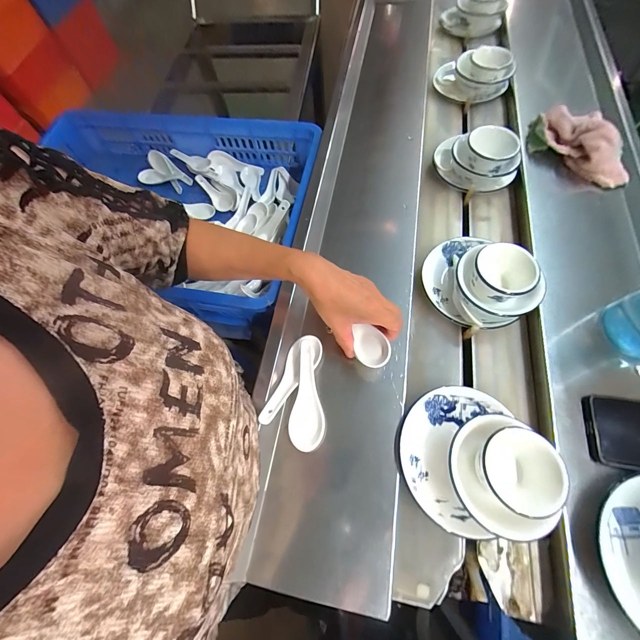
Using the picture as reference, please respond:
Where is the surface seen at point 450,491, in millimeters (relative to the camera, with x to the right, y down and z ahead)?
(148, 194, 345)

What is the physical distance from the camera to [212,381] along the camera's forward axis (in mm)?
231

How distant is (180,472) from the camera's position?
0.187 m

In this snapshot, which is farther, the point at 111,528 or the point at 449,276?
the point at 449,276

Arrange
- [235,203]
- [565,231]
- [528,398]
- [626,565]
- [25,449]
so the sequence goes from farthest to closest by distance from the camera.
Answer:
[235,203]
[565,231]
[528,398]
[626,565]
[25,449]

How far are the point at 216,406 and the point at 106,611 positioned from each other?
0.374 feet

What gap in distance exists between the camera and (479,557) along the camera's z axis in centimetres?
33.7

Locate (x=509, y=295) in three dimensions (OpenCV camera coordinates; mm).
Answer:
(246, -32, 395)

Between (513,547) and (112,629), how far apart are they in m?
0.385

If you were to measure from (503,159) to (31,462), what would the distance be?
2.075ft

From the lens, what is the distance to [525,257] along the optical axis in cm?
40.6

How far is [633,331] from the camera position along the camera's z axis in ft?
1.267

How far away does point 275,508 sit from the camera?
0.376 metres

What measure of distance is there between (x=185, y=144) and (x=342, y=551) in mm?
826

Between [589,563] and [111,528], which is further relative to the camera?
[589,563]

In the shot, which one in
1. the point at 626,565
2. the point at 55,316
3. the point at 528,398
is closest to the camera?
the point at 55,316

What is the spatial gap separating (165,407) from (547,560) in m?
0.432

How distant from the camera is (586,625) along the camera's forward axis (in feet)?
0.945

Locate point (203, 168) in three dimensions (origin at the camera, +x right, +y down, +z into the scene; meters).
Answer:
(-0.263, -0.341, 0.684)

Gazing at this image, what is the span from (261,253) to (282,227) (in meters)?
0.250

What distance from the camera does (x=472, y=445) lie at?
0.359 meters

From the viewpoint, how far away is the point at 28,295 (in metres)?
0.155

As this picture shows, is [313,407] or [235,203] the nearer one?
[313,407]
